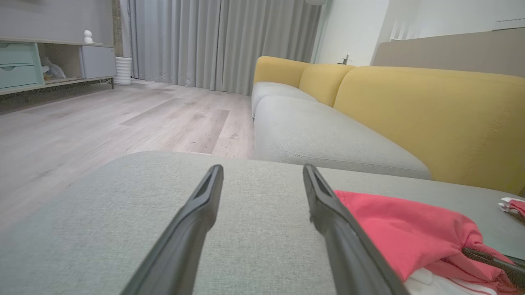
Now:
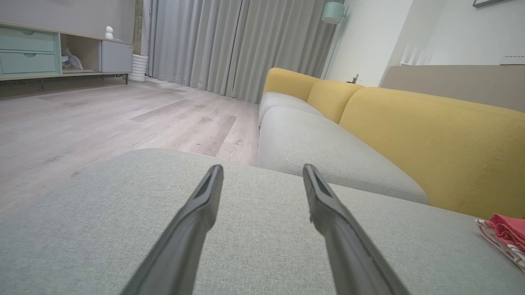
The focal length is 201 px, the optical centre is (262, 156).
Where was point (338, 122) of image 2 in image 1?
[332, 105]
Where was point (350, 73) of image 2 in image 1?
[340, 54]
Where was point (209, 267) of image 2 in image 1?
[215, 274]
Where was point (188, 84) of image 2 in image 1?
[176, 82]
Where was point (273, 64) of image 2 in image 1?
[261, 53]
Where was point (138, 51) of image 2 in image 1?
[121, 53]
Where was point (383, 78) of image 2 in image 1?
[374, 56]
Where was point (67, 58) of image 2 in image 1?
[48, 68]
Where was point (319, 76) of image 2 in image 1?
[308, 60]
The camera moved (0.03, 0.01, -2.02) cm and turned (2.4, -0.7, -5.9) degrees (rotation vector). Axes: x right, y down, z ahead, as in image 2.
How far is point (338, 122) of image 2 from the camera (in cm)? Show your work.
In image 1: (332, 105)
Lens distortion: small
With the camera's turn undone = (332, 105) rotated by (-2.4, 0.7, 5.9) degrees = (339, 121)
Shift in x = 339 − 338 = 1 px, too small to triangulate
Depth ≈ 168.7 cm
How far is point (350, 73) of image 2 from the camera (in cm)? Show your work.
In image 1: (340, 54)
Lens distortion: small
With the camera's turn undone = (340, 54) rotated by (-2.4, 0.7, 5.9) degrees = (351, 72)
Shift in x = 351 − 350 = 1 px, too small to triangulate
Depth ≈ 233.6 cm
